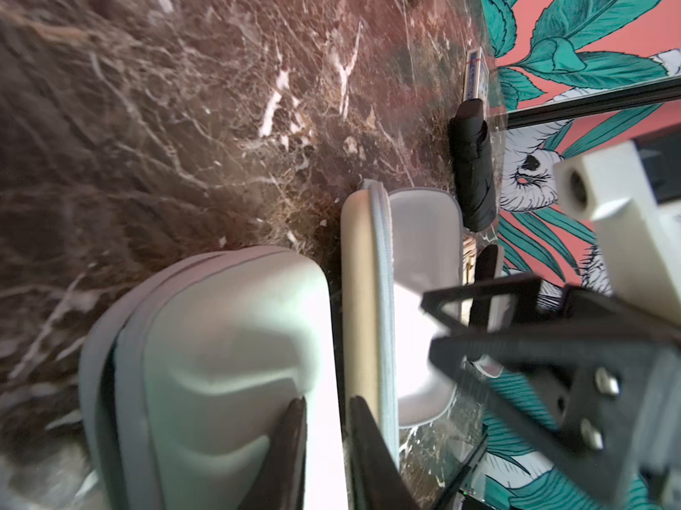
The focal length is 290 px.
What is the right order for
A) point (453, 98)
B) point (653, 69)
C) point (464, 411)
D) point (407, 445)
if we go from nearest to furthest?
point (407, 445) < point (453, 98) < point (464, 411) < point (653, 69)

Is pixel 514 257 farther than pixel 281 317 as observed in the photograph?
Yes

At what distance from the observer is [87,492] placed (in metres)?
0.09

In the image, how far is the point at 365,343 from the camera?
140mm

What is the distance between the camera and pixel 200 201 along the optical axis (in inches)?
4.55

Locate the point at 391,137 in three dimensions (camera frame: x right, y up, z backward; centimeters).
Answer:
(4.3, 9.5, -24.8)

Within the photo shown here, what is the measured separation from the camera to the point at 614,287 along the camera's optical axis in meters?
0.17

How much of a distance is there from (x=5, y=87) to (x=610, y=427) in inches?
8.74

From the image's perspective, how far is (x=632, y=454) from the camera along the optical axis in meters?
0.11

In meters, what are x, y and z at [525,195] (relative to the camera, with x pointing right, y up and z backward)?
(0.473, 0.145, -0.764)

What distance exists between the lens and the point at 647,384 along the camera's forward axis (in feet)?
0.35

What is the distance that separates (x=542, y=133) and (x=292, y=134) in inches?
33.74

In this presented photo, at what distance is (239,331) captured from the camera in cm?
7.9

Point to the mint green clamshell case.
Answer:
(222, 354)

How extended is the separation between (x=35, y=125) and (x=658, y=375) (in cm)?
21.2

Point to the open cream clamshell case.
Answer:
(421, 247)

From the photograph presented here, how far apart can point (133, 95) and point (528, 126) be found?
37.07 inches

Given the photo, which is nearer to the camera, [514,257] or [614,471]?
[614,471]

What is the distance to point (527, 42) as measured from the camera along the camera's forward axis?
23.25 inches
